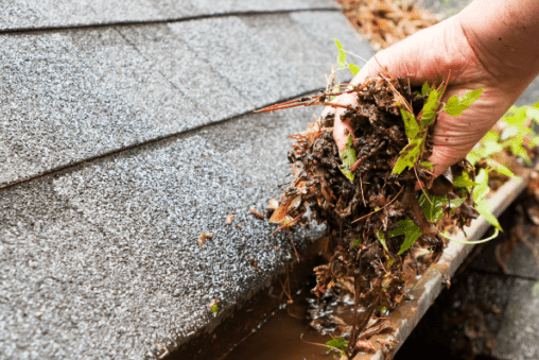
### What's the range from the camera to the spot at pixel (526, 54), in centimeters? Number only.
42.3

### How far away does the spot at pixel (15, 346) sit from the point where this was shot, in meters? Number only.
0.309

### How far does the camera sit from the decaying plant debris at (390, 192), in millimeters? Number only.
437

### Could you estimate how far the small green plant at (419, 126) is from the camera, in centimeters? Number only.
42.4

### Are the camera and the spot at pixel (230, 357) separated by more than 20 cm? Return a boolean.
true

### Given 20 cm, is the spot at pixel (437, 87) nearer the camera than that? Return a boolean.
false

